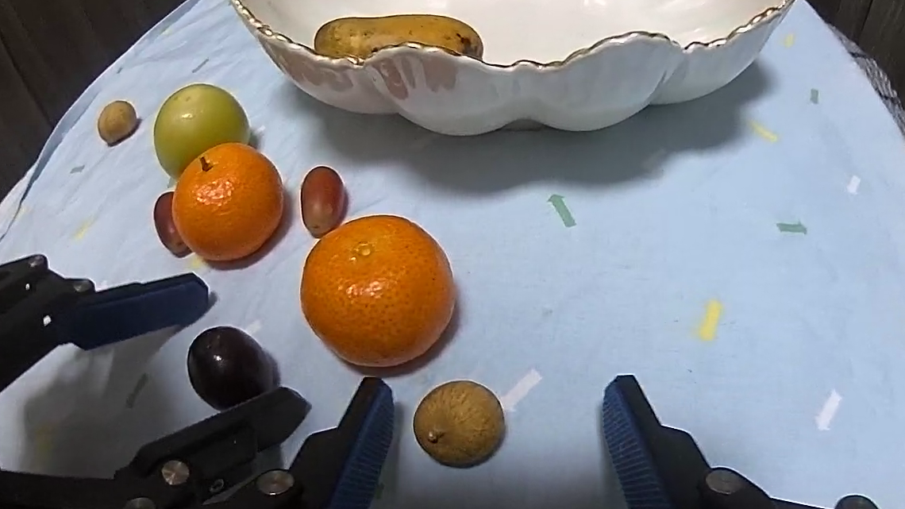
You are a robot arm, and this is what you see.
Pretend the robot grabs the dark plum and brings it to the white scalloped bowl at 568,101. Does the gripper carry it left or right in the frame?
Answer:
Right.
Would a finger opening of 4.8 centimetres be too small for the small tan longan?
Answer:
No.
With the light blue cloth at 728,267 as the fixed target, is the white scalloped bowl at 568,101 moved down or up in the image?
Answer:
Down.
